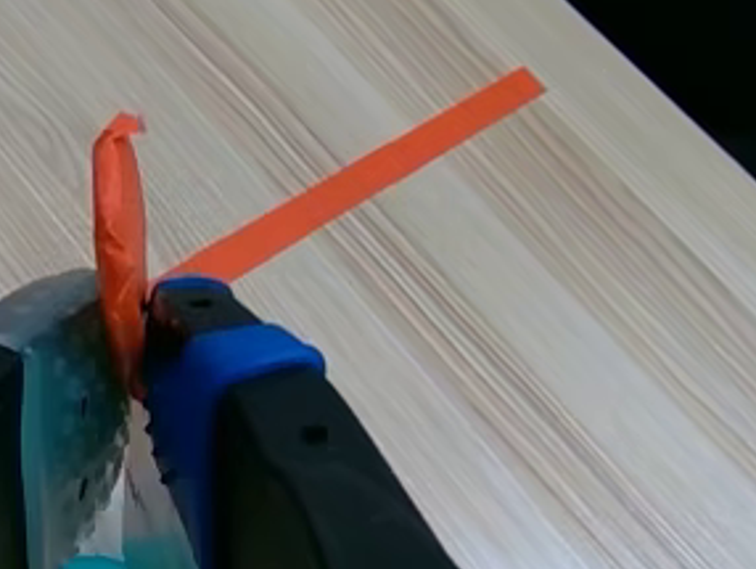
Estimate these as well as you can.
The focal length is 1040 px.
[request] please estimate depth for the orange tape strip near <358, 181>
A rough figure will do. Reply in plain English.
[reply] That's 512 mm.
